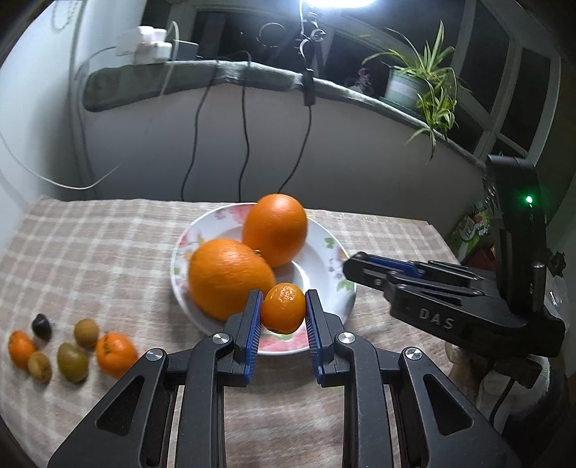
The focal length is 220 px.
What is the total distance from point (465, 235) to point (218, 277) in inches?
34.12

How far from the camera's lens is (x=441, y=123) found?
0.917 ft

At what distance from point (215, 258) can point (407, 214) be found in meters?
0.60

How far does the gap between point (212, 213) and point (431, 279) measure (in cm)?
22.7

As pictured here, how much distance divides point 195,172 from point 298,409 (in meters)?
0.42

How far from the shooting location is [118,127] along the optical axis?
30.0cm

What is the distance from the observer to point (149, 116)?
302 mm

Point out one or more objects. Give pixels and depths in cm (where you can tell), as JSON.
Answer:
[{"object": "white flowered plate", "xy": [334, 259], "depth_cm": 23.7}, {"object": "dark plum", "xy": [41, 325]}, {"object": "small mandarin", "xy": [283, 312], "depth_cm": 10.6}, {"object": "potted plant", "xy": [421, 86], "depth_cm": 35.0}]

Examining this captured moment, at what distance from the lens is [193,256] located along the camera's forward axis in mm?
157

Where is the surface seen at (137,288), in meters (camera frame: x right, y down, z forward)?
(-0.145, 0.049, 0.181)

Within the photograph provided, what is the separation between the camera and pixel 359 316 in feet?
0.72

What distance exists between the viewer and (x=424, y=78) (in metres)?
0.33

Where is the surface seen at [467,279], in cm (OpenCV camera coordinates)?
(14.0, 3.0, 12.4)

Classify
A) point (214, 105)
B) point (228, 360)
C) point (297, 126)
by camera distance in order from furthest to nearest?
point (297, 126)
point (214, 105)
point (228, 360)

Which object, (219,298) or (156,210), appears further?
(156,210)

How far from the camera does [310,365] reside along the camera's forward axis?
0.17m

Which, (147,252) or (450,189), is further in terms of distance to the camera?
(450,189)

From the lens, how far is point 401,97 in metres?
0.40
